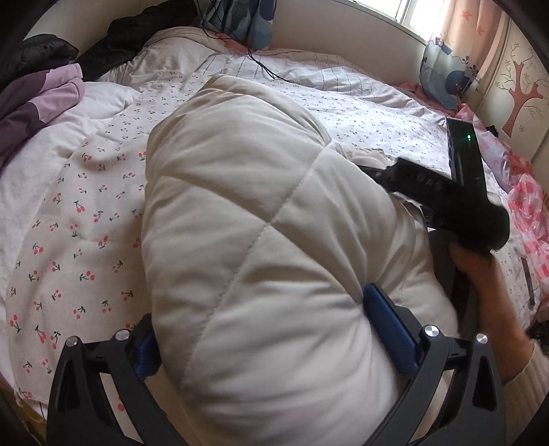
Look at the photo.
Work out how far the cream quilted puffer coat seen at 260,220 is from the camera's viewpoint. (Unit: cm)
7.9
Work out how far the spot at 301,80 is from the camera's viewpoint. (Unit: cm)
57.5
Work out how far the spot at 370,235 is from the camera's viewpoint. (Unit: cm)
10.4
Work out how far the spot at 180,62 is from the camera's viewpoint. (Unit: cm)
46.3
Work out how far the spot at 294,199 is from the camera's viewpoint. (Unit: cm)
8.3
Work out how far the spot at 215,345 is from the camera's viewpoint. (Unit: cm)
6.0
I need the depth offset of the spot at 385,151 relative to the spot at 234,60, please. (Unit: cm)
-16.1
